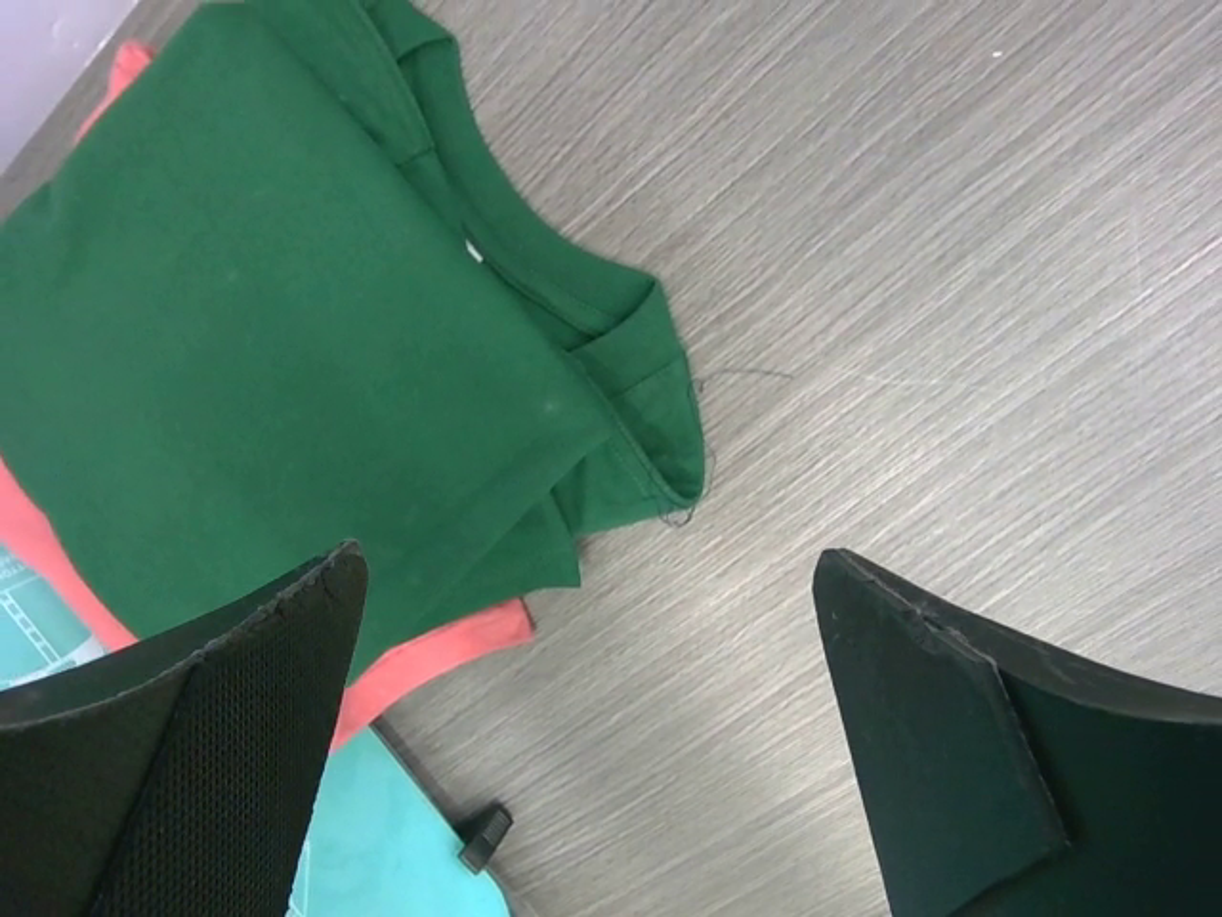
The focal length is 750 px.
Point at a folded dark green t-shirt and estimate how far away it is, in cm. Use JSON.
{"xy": [287, 323], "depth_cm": 27.9}
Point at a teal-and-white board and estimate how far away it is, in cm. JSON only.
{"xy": [382, 841], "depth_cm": 34.0}
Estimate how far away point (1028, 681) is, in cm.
7.8
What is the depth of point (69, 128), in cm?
35.1
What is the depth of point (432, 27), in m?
0.307
